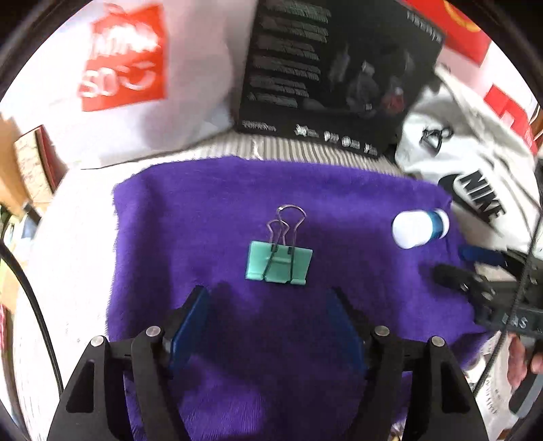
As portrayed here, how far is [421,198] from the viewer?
0.199 m

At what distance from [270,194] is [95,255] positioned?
161 millimetres

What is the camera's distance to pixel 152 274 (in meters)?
0.117

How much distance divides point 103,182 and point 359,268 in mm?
267

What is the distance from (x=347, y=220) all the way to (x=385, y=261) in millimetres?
53

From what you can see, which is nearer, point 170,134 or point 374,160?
point 170,134

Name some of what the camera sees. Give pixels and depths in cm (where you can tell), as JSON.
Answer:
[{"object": "white shopping bag", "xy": [125, 60]}, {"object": "fuzzy purple towel", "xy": [339, 210], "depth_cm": 18.8}, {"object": "black headset box", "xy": [339, 71], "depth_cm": 16.1}, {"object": "green binder clip", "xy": [279, 262], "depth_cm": 13.8}]

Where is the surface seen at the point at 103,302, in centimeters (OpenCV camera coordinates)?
(-12.4, 5.1, 11.5)

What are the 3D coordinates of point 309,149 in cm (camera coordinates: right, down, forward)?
(5.1, -11.0, 24.6)

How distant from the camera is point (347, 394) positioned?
0.353ft

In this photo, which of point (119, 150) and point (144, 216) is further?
point (119, 150)

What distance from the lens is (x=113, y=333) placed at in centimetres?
7.8

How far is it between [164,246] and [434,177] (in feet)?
1.089

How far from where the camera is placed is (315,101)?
0.645ft

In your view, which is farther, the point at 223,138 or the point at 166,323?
the point at 223,138

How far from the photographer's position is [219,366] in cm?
10.7

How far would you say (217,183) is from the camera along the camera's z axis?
0.155 meters

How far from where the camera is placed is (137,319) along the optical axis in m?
0.093
